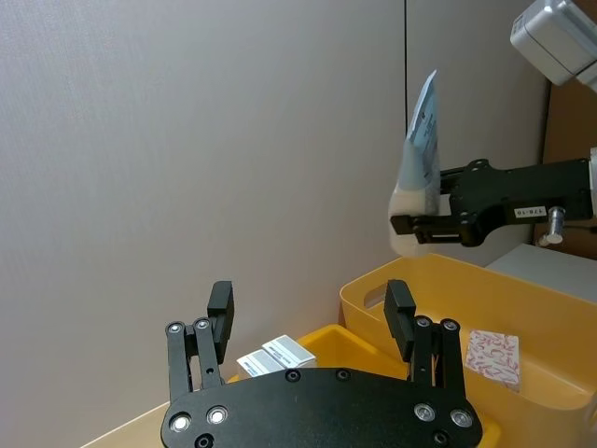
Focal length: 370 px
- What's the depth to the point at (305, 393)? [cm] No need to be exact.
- It's about 12 centimetres away.
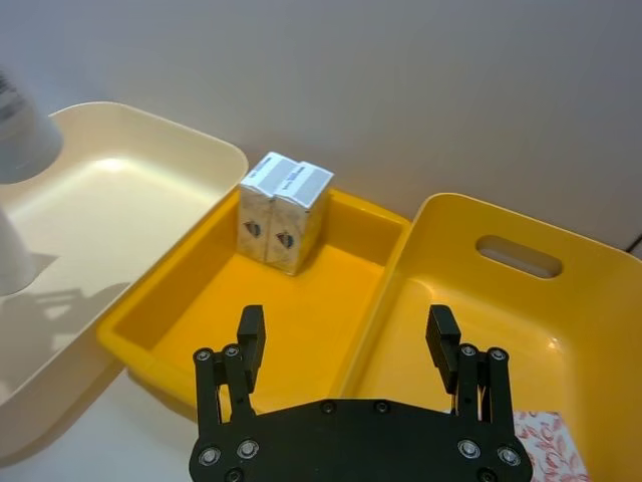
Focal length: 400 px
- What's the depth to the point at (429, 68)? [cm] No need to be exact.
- It's about 31 centimetres away.
